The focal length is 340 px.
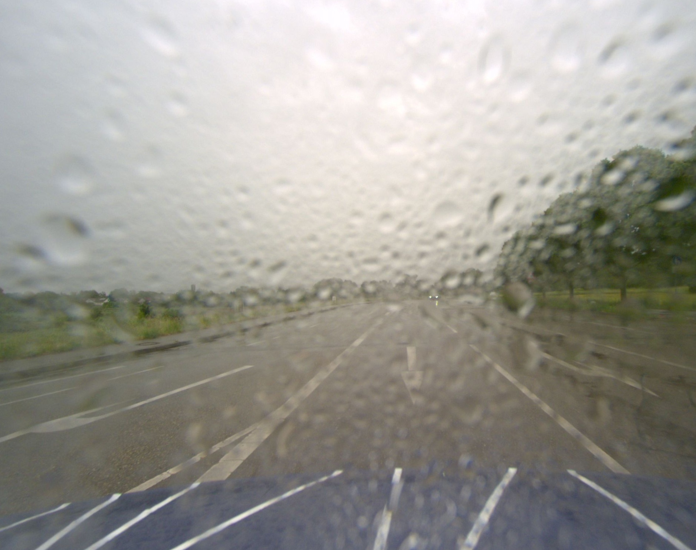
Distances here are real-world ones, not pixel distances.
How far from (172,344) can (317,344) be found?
5.85 meters

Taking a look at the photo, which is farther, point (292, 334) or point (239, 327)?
point (239, 327)

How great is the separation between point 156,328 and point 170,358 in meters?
7.46

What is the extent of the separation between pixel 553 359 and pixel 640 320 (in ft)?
43.4

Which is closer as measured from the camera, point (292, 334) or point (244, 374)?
point (244, 374)

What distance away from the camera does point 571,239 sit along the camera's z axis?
85.0 feet

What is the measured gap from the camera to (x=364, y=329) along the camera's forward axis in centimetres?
1531

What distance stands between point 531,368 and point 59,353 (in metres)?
14.0

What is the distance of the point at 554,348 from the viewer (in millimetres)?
8149

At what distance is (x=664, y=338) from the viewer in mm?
9045

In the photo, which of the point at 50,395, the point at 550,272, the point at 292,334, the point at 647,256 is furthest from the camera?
the point at 550,272

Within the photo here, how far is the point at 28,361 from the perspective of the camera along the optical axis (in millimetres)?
11394

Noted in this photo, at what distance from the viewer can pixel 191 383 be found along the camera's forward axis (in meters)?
7.41

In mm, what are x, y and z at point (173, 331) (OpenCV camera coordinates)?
(-7863, 2681, 16920)

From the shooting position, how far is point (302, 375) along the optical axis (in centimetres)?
724

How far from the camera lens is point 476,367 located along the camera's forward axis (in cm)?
673

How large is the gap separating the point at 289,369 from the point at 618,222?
93.9 feet

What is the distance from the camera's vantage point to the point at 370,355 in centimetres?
888

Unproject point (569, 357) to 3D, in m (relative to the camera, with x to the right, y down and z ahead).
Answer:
(5.15, 1.91, 7.02)

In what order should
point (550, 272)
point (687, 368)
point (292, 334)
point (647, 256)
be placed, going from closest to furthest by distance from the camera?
1. point (687, 368)
2. point (292, 334)
3. point (647, 256)
4. point (550, 272)

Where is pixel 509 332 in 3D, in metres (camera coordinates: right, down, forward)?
(6.11, 2.16, 11.79)

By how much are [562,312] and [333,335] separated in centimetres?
1900
